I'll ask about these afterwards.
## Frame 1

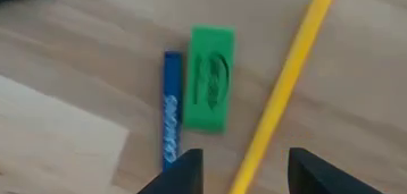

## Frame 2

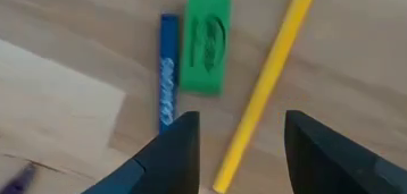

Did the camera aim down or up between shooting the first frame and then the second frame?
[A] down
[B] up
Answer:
[A] down
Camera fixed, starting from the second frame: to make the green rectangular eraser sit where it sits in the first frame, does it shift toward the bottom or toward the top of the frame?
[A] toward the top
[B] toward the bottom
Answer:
[B] toward the bottom
